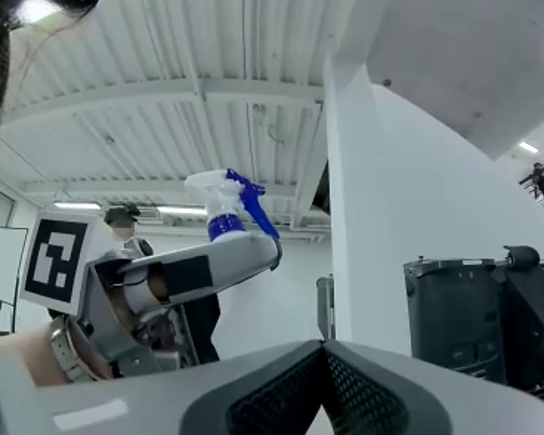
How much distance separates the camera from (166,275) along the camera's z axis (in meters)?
0.14

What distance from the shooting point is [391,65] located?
375.1 centimetres

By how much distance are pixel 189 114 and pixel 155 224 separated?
2.67 m

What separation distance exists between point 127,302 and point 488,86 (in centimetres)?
660.3

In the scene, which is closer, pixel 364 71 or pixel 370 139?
pixel 370 139

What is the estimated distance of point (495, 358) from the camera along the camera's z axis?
2.042 ft

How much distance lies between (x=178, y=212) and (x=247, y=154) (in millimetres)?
1476

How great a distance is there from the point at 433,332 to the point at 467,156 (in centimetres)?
246.3

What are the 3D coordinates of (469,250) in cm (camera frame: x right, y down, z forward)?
(172.7, 27.1, 146.5)

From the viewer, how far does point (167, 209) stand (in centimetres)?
341.2

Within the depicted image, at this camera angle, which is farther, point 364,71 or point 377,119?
point 364,71

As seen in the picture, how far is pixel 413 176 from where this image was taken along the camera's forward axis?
1.77 metres

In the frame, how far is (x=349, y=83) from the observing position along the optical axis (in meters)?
1.13

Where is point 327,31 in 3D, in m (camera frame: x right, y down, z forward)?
(0.312, -1.315, 1.309)

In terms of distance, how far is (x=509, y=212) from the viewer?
1.71m

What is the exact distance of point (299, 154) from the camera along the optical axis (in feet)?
8.58

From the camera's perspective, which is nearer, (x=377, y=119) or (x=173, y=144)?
(x=377, y=119)
